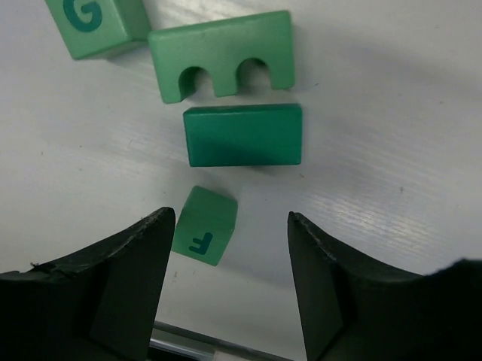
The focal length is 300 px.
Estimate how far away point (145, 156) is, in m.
0.173
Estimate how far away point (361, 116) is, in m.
0.157
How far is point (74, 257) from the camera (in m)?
0.084
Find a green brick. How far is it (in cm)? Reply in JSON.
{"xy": [99, 28], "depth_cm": 12.0}
